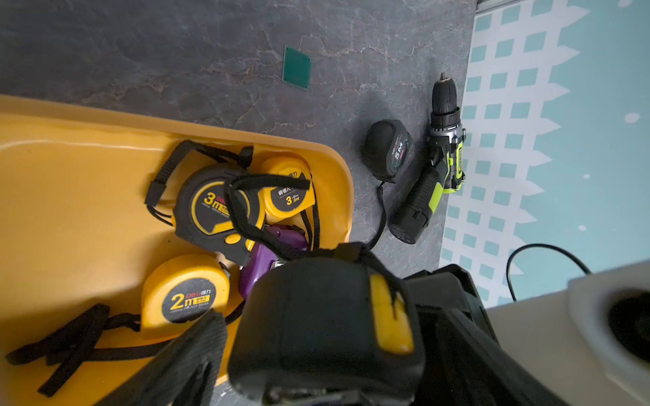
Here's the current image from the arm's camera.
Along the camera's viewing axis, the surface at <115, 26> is 13.9 centimeters out.
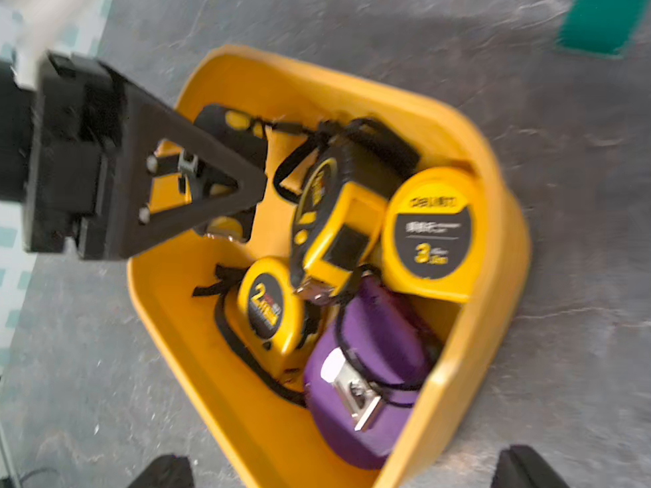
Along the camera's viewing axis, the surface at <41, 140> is 17.1 centimeters out.
